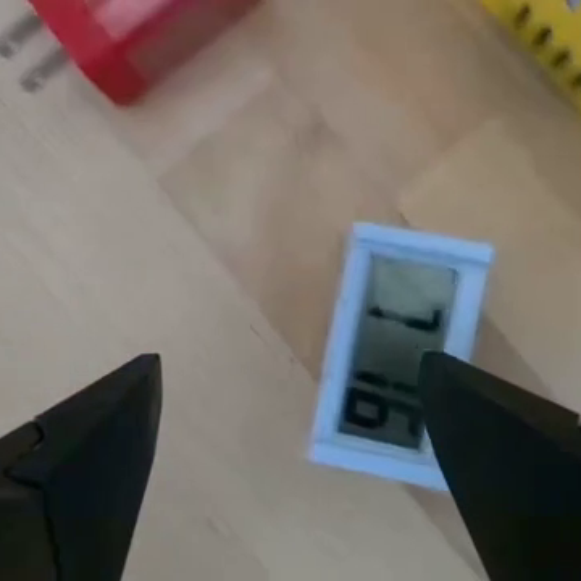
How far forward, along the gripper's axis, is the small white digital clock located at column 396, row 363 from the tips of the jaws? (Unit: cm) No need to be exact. 2
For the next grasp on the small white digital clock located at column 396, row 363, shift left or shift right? right
